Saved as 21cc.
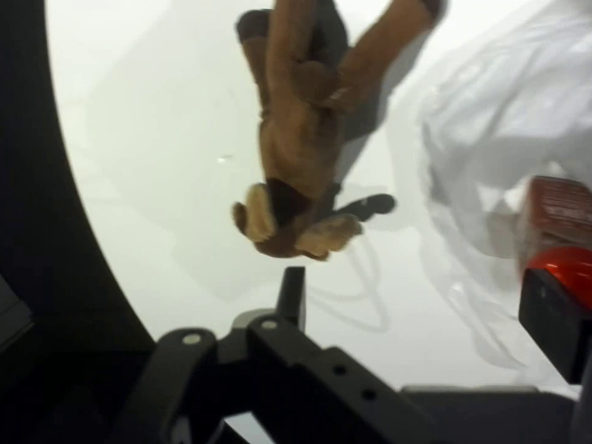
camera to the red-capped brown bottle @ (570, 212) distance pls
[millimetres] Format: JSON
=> {"answer_mm": 257}
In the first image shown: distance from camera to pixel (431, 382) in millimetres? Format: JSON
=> {"answer_mm": 455}
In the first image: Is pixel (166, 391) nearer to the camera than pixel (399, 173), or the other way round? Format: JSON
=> {"answer": "pixel (166, 391)"}
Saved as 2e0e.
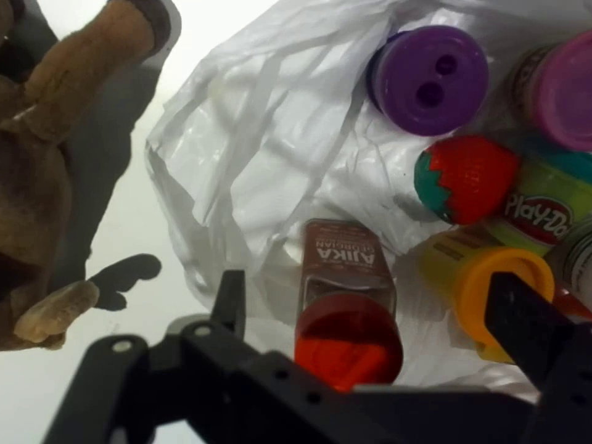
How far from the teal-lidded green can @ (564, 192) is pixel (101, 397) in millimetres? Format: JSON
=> {"answer_mm": 217}
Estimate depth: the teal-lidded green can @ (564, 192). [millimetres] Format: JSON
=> {"answer_mm": 219}
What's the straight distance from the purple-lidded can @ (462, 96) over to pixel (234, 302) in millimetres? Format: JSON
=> {"answer_mm": 131}
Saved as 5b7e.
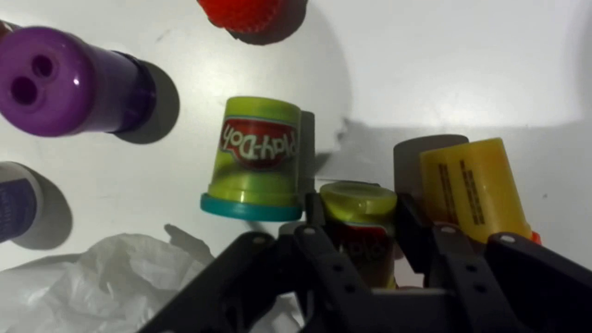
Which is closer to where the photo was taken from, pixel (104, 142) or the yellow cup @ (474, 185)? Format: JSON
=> {"answer": "yellow cup @ (474, 185)"}
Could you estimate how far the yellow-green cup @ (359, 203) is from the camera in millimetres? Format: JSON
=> {"answer_mm": 145}
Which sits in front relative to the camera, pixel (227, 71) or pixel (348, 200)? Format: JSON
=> {"answer": "pixel (348, 200)"}
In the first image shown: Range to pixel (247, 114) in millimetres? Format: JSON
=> {"answer_mm": 371}
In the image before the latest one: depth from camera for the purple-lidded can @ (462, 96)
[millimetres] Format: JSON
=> {"answer_mm": 192}
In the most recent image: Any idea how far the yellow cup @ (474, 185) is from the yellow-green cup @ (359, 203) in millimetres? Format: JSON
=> {"answer_mm": 53}
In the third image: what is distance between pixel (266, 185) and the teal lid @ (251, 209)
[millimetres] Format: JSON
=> {"answer_mm": 12}
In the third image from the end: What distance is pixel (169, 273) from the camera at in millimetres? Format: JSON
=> {"answer_mm": 509}
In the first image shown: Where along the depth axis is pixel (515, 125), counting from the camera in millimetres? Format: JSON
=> {"answer_mm": 262}
